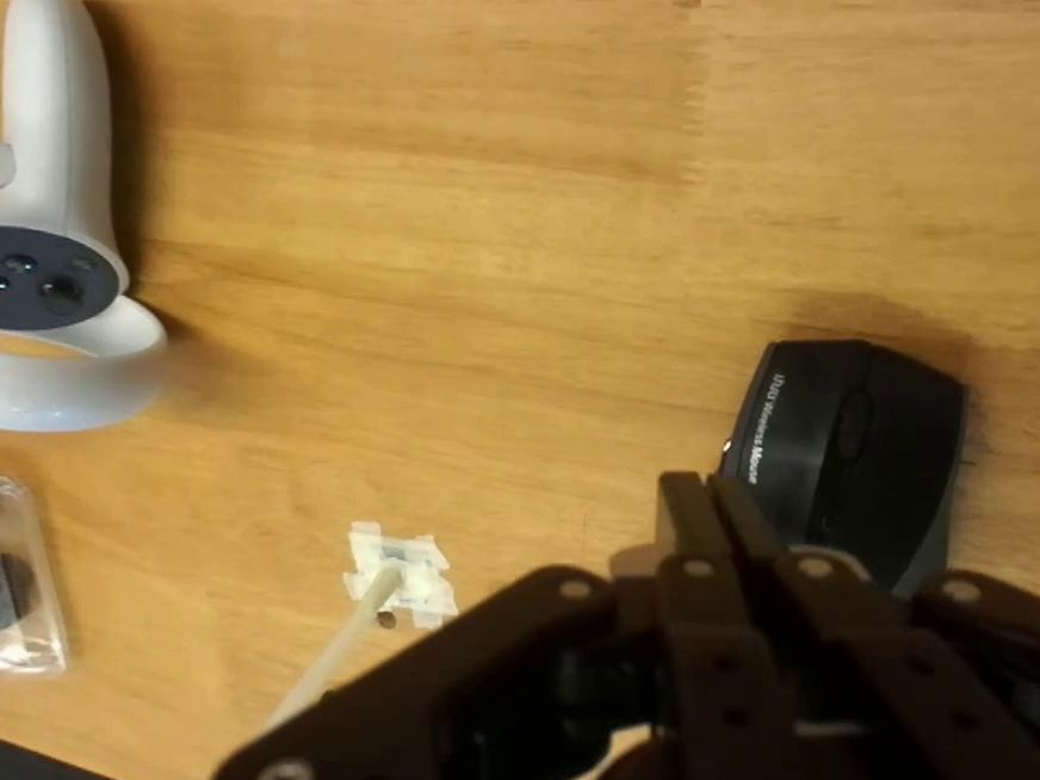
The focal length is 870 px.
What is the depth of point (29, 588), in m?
0.416
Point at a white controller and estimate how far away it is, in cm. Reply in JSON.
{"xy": [62, 143], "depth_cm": 28.1}
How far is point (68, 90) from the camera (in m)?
0.277
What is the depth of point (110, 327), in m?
0.331
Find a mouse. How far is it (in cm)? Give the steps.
Location: (891, 418)
Edges: (740, 408), (952, 496)
Apparent span = √((952 - 740)² + (496 - 408)²) = 230 px
Actual span ≈ 6.1 cm
Distance = focal length · actual span / apparent span = 870 · 6.1 / 230 = 23.1 cm
